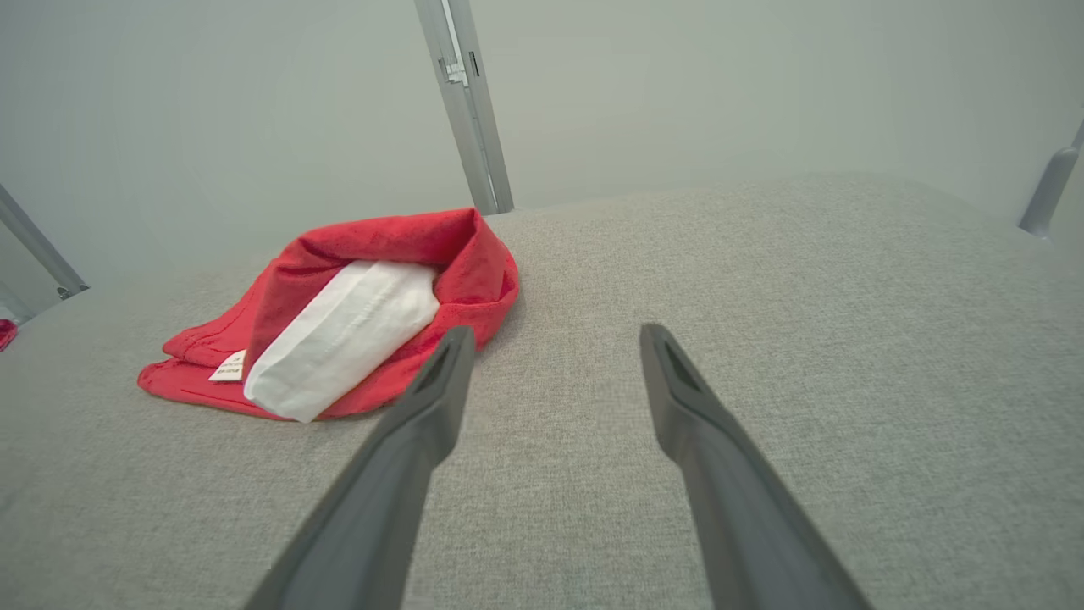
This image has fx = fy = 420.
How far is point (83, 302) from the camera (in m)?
0.45
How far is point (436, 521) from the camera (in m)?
0.18
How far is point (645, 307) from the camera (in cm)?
26.6
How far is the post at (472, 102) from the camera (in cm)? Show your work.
Real size ≈ 6.9 cm
Edge pixels: (447, 109), (489, 98)
Size in pixels = √((489 − 447)² + (109 − 98)²) = 43 px
Depth = focal length × real size / size in pixels = 420 × 6.9 / 43 = 67.4 cm
